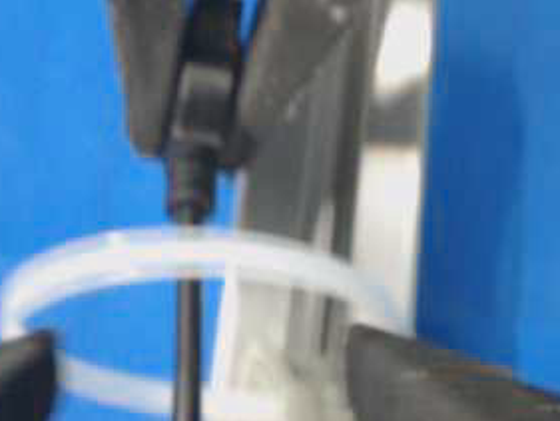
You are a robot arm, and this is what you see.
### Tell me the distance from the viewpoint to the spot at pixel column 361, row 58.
approximately 227 mm

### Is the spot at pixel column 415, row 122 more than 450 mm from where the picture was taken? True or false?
false

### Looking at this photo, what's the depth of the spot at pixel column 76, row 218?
approximately 238 mm

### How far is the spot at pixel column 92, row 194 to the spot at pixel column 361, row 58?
approximately 56 mm

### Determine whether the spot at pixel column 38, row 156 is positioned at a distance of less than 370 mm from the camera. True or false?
true

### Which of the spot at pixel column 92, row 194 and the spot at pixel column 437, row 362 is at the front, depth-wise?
the spot at pixel column 437, row 362

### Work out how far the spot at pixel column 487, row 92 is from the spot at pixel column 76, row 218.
approximately 84 mm

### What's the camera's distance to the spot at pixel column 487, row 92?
approximately 257 mm

